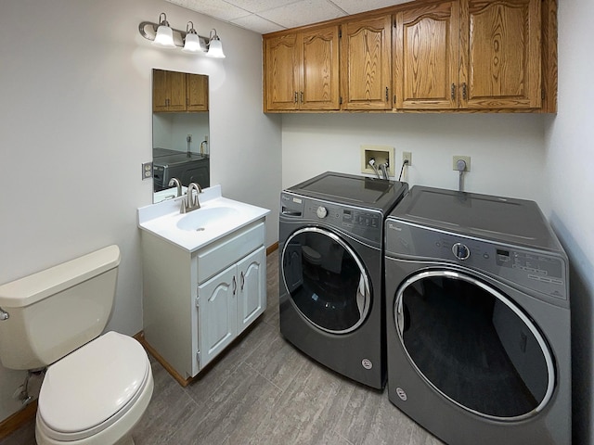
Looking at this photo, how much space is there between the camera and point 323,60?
7.97 ft

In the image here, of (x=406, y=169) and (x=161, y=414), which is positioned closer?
(x=161, y=414)

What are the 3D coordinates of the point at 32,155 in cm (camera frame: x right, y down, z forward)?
(-123, -31, 147)

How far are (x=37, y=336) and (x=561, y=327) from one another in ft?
6.77

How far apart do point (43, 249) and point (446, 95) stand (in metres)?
2.36

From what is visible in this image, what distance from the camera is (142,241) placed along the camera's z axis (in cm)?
201

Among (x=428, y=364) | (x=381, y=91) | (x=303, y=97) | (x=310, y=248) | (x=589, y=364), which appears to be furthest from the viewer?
(x=303, y=97)

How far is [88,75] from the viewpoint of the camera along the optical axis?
1.63 metres

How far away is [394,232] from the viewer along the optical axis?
4.79ft

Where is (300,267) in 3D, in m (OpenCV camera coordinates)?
(0.02, 0.27, 1.91)

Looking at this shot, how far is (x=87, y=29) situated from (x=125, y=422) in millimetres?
1828

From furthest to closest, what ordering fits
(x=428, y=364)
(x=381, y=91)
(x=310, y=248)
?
(x=381, y=91)
(x=310, y=248)
(x=428, y=364)

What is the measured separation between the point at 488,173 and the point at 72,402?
99.2 inches

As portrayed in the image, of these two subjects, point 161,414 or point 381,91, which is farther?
point 381,91

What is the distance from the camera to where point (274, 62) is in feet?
8.99

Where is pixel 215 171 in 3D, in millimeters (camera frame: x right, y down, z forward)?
(-641, -400, 2504)

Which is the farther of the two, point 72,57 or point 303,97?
point 303,97

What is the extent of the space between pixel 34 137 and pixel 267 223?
81.0 inches

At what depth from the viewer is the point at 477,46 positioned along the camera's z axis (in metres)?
1.79

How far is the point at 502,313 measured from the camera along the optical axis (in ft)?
3.97

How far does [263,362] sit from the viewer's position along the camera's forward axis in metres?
2.01

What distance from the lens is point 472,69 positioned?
181 cm

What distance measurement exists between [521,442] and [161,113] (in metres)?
2.47
